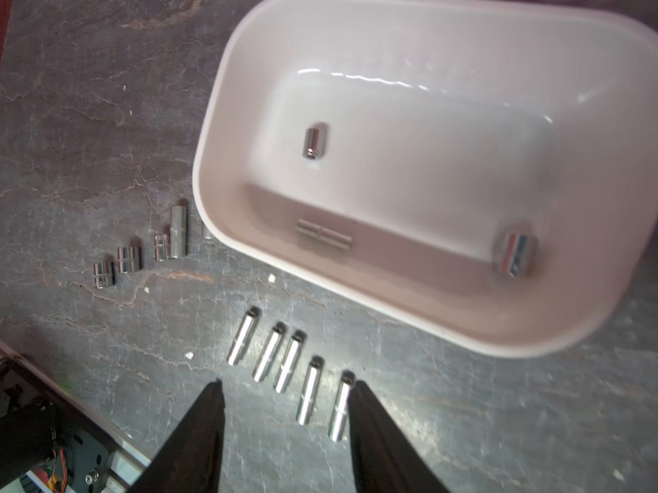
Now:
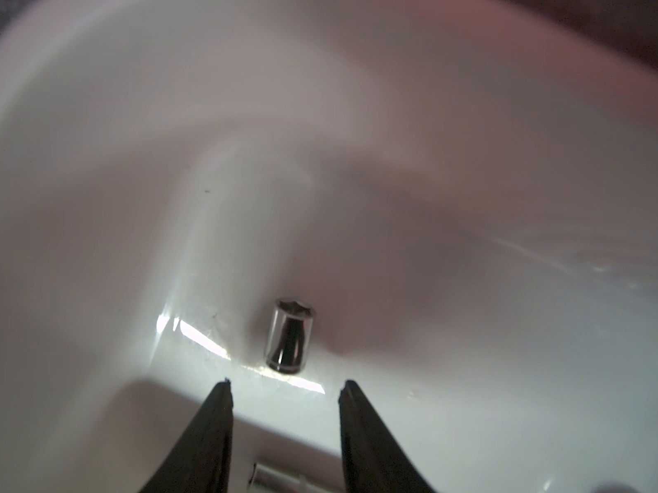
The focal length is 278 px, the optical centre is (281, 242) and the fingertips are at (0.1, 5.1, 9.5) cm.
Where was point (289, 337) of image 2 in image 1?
[313, 140]
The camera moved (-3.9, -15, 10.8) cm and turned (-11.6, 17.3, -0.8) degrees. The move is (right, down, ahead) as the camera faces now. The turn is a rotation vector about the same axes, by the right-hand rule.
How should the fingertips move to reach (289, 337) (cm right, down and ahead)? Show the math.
Same point in image 1: (313, 140)
Lens distortion: small, but non-square pixels can throw off triangulation
Depth ≈ 10.7 cm
Right of the camera ≈ 0.3 cm
Down from the camera ≈ 3.4 cm
Offset = (right, down, depth) - fingertips = (0.3, 3.4, 10.7) - (0.1, 5.1, 9.5) = (0.2, -1.7, 1.2) cm
Would closing now pinch that exact spot? no
